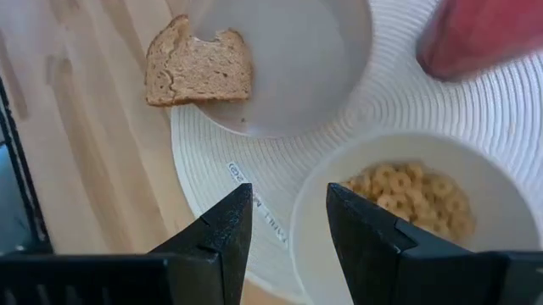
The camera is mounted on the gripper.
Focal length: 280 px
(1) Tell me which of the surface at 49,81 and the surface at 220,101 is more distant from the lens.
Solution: The surface at 49,81
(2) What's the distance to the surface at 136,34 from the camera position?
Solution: About 11.9 inches
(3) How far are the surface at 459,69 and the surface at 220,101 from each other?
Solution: About 8.0 inches
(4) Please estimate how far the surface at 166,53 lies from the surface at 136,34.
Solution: About 3.0 inches
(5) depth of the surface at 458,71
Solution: About 8.3 inches
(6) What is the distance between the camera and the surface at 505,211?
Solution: About 6.9 inches
